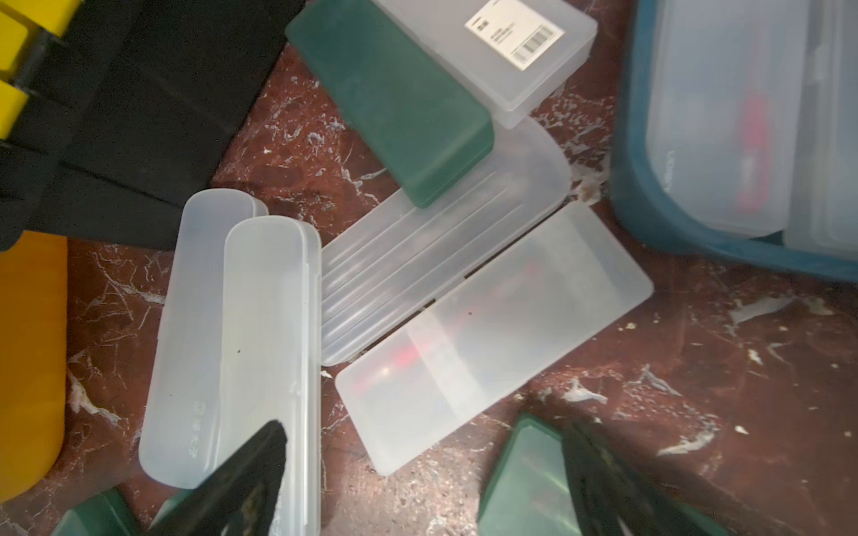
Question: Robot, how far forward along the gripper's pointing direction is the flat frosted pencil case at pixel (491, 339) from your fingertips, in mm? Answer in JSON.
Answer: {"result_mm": 85}

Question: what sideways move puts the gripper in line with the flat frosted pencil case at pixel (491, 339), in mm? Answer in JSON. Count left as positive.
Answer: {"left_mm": -42}

